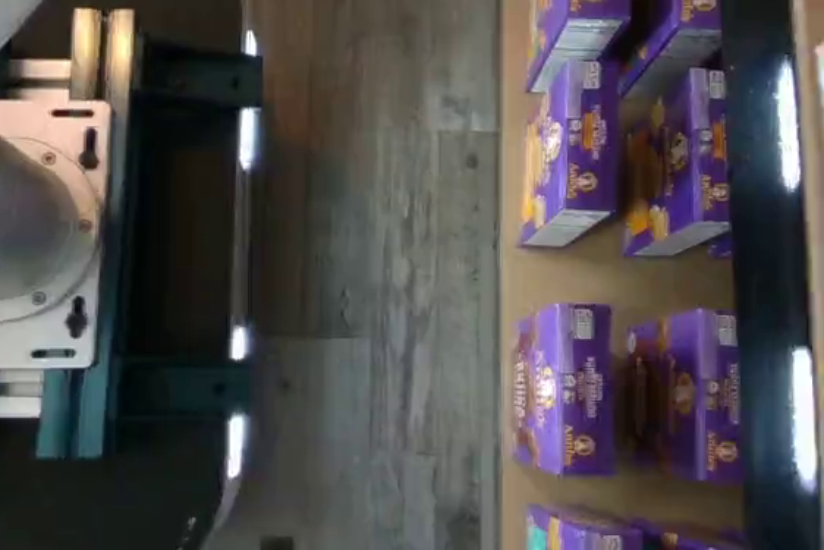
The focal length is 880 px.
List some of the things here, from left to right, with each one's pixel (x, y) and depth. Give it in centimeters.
purple cardboard box: [524, 442]; 84.5 cm
purple cardboard box: [571, 147]; 76.9 cm
purple cardboard box: [574, 393]; 72.3 cm
purple cardboard box: [645, 393]; 85.2 cm
purple cardboard box: [678, 160]; 80.8 cm
purple cardboard box: [692, 355]; 74.8 cm
purple cardboard box: [722, 248]; 91.3 cm

